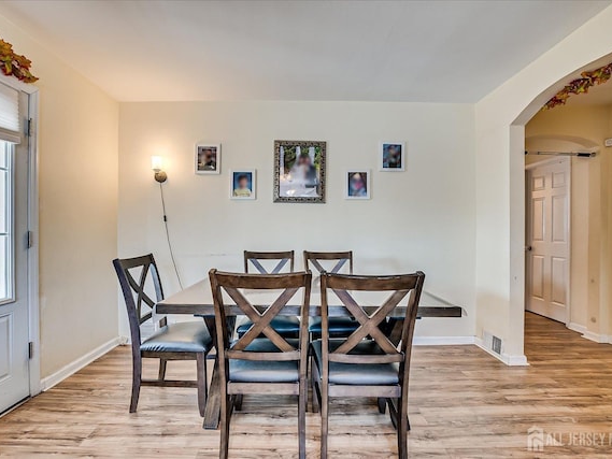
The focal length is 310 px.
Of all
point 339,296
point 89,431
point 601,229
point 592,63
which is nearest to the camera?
point 339,296

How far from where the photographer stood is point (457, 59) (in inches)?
94.7

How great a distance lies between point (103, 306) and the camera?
2869 mm

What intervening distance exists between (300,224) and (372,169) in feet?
3.07

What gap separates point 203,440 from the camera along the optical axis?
5.56 ft

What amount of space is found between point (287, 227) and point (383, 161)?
1.20 metres

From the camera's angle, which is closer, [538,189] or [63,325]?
[63,325]

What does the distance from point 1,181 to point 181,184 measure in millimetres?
1383

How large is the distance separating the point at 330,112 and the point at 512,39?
5.09ft

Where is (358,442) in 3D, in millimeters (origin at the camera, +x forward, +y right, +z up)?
(1709, 289, -1176)

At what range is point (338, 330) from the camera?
2303 mm

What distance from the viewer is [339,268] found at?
2.73 meters

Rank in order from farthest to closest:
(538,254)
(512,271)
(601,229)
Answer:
(538,254) → (601,229) → (512,271)

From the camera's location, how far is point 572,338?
11.2 feet

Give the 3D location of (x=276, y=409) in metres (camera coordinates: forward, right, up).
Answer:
(1.98, -0.19, -1.16)

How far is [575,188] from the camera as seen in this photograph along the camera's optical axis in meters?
3.70

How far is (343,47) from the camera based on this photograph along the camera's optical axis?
2.22 m

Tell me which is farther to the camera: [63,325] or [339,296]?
[63,325]

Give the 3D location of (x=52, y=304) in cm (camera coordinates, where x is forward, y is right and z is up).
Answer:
(225, -191, -56)

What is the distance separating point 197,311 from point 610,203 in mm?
4171

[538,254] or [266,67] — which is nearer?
[266,67]

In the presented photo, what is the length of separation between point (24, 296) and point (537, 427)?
3356 mm

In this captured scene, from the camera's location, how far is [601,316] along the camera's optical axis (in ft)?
10.8
